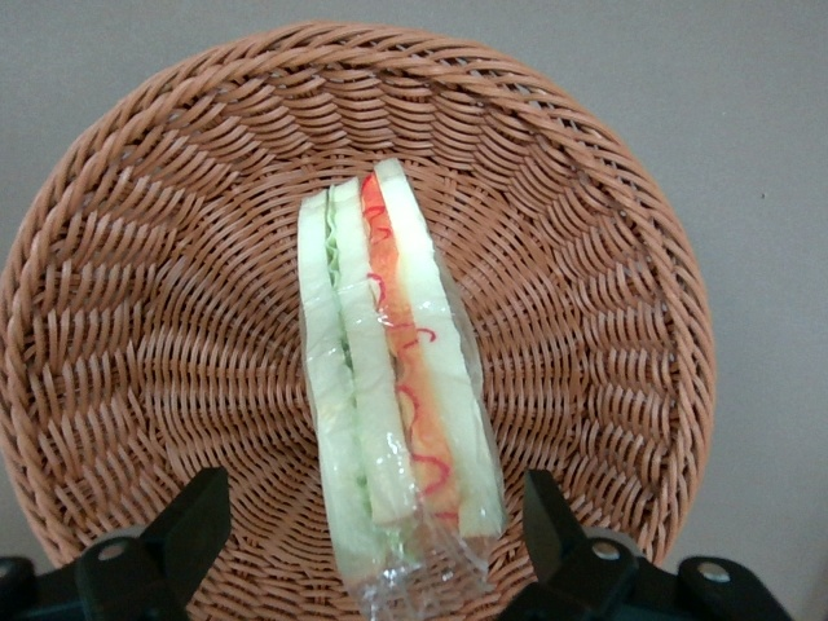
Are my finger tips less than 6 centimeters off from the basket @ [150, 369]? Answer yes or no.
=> No.
